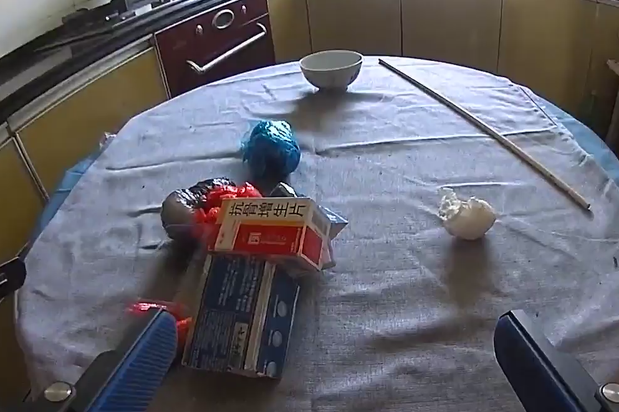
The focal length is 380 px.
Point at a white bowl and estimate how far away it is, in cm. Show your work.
Pixel: (331, 70)
Endpoints: (301, 70), (359, 70)
Size in the image = 359 - 301 = 58 px
Actual size: about 10.3 cm
Depth = focal length * actual size / size in the image = 380 * 10.3 / 58 = 67.5 cm
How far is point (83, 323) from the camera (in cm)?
31.6
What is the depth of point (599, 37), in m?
1.200
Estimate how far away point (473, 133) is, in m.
0.531
